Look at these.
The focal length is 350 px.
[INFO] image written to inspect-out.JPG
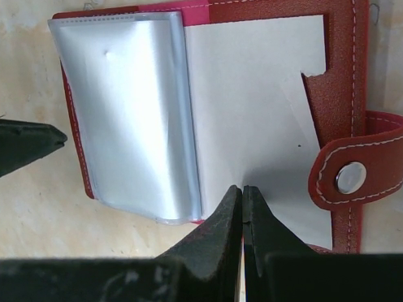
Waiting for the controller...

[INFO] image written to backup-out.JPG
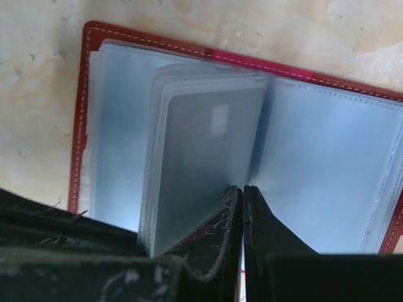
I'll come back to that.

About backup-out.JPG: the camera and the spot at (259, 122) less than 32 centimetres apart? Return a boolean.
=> True
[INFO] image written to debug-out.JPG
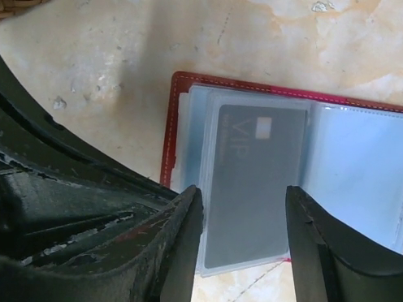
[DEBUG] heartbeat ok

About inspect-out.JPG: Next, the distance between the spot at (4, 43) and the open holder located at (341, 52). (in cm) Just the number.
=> 21.5
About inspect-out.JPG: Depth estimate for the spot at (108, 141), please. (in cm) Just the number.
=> 17.8
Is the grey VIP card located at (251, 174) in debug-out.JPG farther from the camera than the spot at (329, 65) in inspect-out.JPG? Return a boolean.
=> True
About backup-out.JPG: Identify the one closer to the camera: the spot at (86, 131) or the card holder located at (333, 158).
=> card holder located at (333, 158)
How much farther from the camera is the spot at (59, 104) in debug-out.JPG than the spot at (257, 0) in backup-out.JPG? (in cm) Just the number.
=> 9.6
